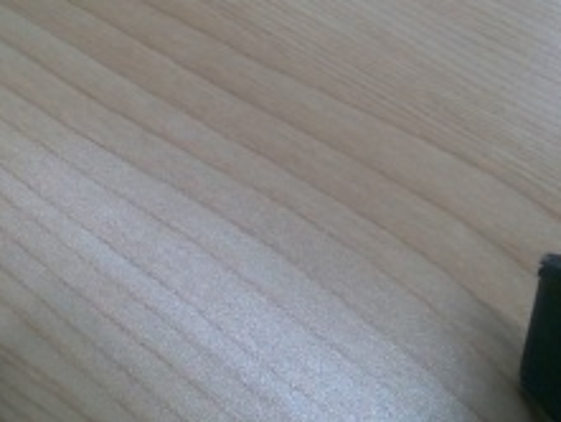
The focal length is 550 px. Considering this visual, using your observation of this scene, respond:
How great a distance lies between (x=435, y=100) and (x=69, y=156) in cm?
8.2

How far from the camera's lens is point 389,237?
0.113 m

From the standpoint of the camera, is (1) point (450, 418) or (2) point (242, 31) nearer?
(1) point (450, 418)

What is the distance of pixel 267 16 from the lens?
0.139 metres

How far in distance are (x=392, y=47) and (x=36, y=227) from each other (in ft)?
0.302

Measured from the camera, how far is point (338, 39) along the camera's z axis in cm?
13.8

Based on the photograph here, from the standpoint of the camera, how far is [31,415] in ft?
0.289

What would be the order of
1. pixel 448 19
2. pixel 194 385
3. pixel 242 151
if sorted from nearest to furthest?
pixel 194 385 < pixel 242 151 < pixel 448 19

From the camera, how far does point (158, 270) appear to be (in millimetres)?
104

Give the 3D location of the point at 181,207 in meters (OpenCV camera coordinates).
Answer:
(-0.020, -0.001, 0.111)

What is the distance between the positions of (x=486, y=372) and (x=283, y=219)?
0.046 metres

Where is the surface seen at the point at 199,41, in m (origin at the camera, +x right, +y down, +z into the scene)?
(-0.020, -0.040, 0.132)

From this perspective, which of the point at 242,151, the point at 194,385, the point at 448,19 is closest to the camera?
the point at 194,385

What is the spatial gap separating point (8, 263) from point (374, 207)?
74 mm

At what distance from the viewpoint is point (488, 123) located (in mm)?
130

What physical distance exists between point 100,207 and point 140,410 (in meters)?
0.041

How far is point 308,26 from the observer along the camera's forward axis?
13.9 cm

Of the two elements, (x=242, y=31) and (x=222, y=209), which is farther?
(x=242, y=31)

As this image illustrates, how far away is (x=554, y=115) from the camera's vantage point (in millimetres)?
134

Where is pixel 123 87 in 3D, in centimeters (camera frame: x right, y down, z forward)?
(-3.6, -2.8, 12.3)

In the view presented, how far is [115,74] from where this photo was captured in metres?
0.125

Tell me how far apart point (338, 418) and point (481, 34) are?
9.9 centimetres

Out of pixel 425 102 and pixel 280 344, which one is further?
pixel 425 102
